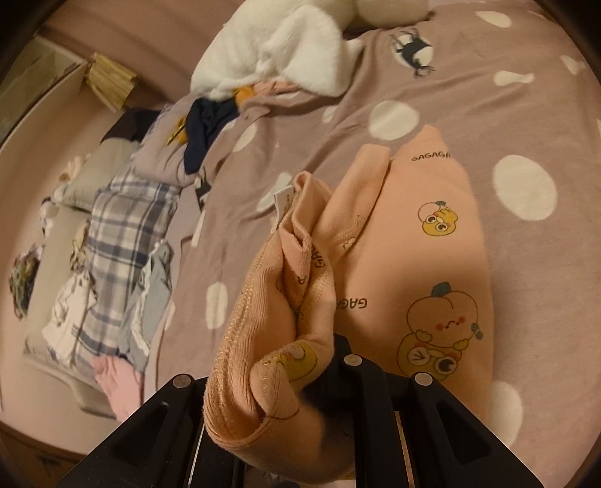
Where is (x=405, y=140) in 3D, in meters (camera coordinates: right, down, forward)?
(0.113, -0.126, 0.209)

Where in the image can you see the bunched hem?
(271, 338)

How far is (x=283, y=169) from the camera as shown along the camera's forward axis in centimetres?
32.6

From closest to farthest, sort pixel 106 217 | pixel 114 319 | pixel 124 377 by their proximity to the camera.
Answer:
pixel 124 377, pixel 114 319, pixel 106 217

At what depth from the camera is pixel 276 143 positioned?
37.1cm

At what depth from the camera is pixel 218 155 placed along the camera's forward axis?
0.421 meters

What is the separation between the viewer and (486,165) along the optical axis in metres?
0.139

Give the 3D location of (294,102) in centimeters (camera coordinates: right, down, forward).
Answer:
(-1.0, -27.2, 33.9)

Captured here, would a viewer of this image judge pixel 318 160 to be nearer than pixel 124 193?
Yes

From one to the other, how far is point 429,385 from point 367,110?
0.296 meters

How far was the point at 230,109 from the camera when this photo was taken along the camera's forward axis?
433 mm

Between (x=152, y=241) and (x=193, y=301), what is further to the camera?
(x=152, y=241)

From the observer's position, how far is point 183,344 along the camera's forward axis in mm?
322

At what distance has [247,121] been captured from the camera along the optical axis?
15.03 inches

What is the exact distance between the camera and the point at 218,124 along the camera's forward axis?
1.512 ft

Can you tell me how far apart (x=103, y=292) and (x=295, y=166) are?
1.963 feet

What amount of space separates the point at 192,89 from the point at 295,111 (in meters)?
0.364

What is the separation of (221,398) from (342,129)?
0.298 m
